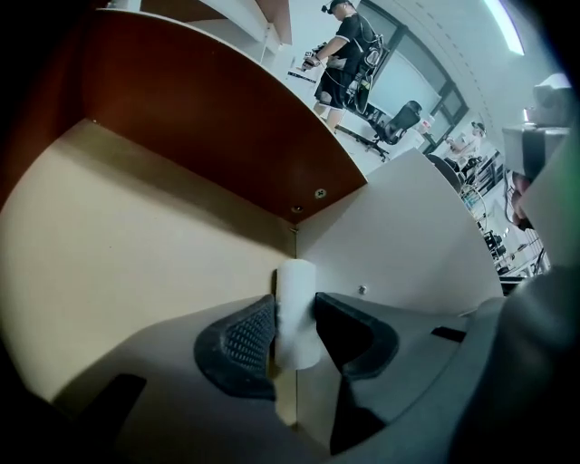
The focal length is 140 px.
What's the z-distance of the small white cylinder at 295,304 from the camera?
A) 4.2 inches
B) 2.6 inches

A)

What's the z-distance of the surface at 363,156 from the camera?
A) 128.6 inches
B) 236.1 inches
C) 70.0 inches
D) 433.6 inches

C)

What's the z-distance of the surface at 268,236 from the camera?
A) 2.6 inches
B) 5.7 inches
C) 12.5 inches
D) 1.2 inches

B)

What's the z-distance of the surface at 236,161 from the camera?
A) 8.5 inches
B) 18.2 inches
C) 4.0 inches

C)

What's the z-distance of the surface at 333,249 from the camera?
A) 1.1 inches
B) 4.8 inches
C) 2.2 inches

B)

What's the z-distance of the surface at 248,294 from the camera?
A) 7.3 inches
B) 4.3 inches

B)

